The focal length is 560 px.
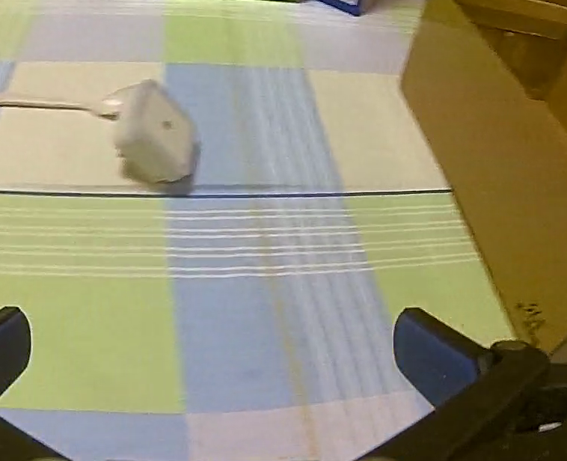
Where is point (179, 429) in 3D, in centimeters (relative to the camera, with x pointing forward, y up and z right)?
(29.8, -11.3, -5.6)

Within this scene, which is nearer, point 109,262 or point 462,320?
point 109,262

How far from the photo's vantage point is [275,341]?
352 mm

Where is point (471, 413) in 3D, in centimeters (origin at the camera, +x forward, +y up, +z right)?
(7.8, -2.8, 2.9)

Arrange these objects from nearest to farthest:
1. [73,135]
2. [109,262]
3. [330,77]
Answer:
[109,262]
[73,135]
[330,77]

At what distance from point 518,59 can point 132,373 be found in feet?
1.656

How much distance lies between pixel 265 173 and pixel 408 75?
20.4 centimetres

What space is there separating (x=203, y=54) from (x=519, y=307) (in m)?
0.378

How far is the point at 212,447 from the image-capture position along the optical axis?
295 millimetres

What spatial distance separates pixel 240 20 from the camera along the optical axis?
0.599 m

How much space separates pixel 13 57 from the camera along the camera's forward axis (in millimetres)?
476

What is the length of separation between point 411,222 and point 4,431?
408mm

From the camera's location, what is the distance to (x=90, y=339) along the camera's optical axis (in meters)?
0.322

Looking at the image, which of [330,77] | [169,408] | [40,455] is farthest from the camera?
[330,77]

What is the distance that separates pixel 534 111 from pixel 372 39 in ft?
1.038

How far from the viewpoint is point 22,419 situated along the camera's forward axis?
10.90 inches

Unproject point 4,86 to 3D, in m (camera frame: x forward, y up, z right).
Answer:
(0.447, 0.128, -0.250)

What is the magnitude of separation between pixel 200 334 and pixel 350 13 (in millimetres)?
482

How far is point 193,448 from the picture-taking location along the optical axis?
0.292 meters

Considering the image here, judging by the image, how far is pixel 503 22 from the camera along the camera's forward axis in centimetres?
51.7

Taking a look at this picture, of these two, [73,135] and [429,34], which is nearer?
[73,135]

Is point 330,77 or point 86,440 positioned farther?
point 330,77

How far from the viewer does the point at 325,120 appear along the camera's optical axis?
50.9cm
